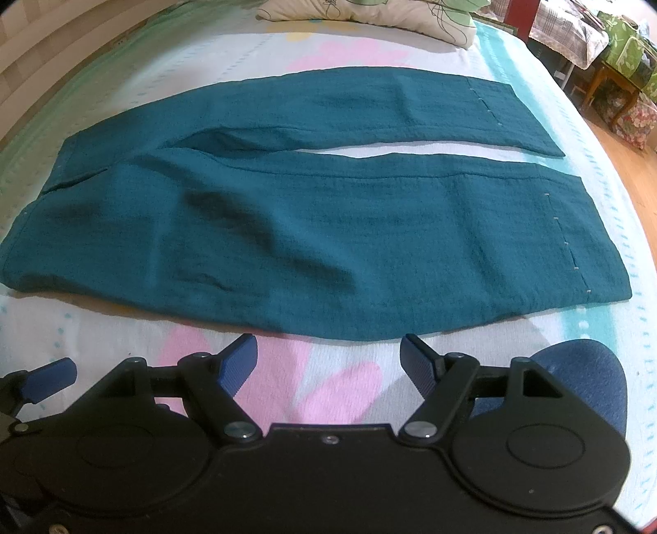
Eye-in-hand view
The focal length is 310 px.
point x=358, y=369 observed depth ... 8.1 inches
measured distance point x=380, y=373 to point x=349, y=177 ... 7.1 inches
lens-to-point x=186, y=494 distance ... 1.5 inches
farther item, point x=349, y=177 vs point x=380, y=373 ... Point x=349, y=177
